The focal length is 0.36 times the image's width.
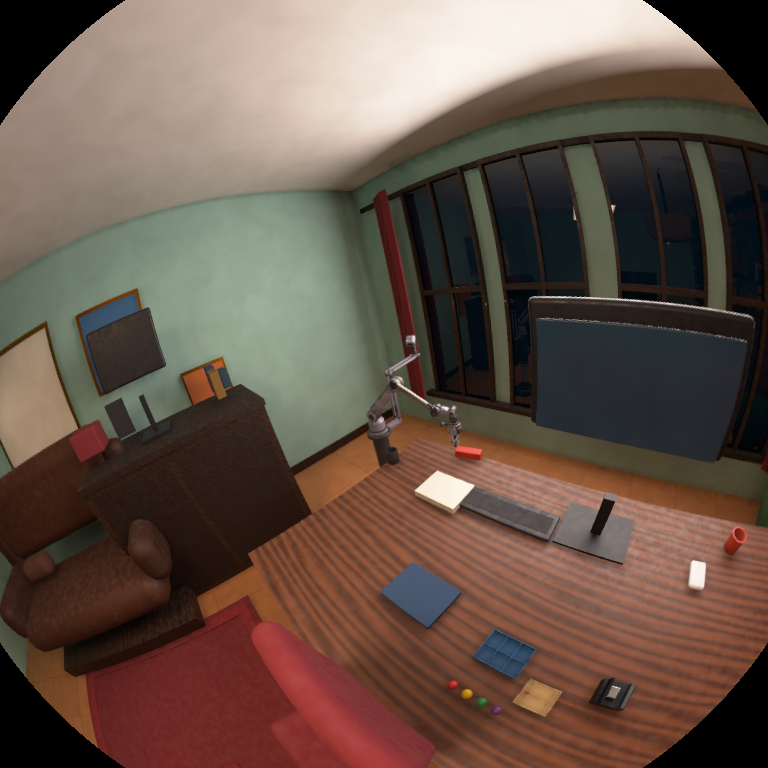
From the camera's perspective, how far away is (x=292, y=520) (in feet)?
6.94

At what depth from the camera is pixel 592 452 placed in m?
2.11

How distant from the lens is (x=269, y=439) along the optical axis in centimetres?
192.0

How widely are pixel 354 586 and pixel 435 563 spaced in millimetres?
363

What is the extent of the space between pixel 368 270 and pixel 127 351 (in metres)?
2.89

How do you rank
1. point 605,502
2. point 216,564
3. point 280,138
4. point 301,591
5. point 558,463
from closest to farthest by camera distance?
point 605,502 → point 301,591 → point 280,138 → point 216,564 → point 558,463

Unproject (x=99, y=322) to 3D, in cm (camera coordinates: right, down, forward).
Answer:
(-246.4, -53.3, 147.2)

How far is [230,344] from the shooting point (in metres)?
2.43

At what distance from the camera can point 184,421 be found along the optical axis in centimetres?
173.4

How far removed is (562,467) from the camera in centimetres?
224.3

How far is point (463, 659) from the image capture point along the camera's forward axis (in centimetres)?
58.4

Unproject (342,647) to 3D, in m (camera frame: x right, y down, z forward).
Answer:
(-0.154, 0.976, 0.698)

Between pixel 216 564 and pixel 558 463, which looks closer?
pixel 216 564

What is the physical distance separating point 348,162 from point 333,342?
204.1 cm

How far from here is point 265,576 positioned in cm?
104.5

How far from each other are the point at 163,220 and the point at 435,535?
10.694 ft

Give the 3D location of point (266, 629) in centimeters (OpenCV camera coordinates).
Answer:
(-24.7, 51.7, 38.9)

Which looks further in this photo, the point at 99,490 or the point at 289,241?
the point at 289,241

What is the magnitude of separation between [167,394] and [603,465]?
4.20m

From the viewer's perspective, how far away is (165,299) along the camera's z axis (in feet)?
6.29

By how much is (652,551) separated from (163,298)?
371.5cm

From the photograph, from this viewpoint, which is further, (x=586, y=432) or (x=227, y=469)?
(x=227, y=469)

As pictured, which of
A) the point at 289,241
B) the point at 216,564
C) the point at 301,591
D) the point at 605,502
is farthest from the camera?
the point at 289,241
